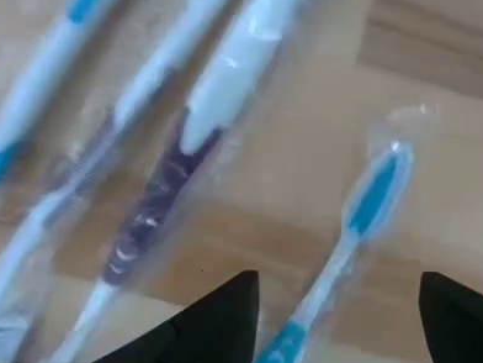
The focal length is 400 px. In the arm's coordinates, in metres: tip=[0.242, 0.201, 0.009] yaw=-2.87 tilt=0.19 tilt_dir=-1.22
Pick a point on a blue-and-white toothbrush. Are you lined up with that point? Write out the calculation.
Blue-and-white toothbrush: pixel (343, 256)
Going straight down, the gripper lands at: (336, 266)
Offset right in the image ≈ 0.003 m
Offset up in the image ≈ 0.003 m
Image right, in the arm's axes = (cos(yaw), sin(yaw)) = (cos(-2.87), sin(-2.87)) = (-0.963, -0.268)
Image up, in the arm's axes = (-sin(yaw), cos(yaw)) = (0.268, -0.963)
Move = offset right × image right + offset up × image up = 0.003 × (-0.963, -0.268) + 0.003 × (0.268, -0.963) = (-0.002, -0.004) m
New position = tip + move = (0.242, 0.201) + (-0.002, -0.004) = (0.240, 0.197) m
Distance to move = √((-0.002)² + (-0.004)²) = 0.004 m
Lined up (within 0.02 m)? 0.004 < 0.02, so yes
